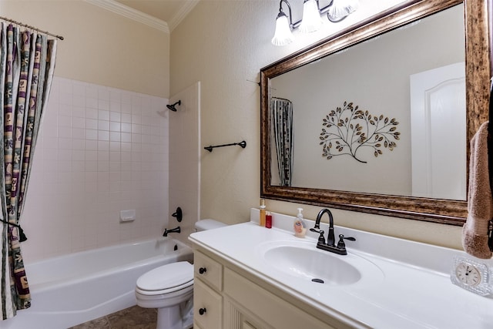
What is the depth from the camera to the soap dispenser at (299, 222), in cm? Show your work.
Edges: (298, 208), (300, 237)
Real size across the view ≈ 15.2 cm
Size in the image = sqrt((300 - 298)^2 + (237 - 208)^2) = 29 px
Focal length ≈ 230 px
Distance = focal length * real size / size in the image = 230 * 15.2 / 29 = 120.6 cm
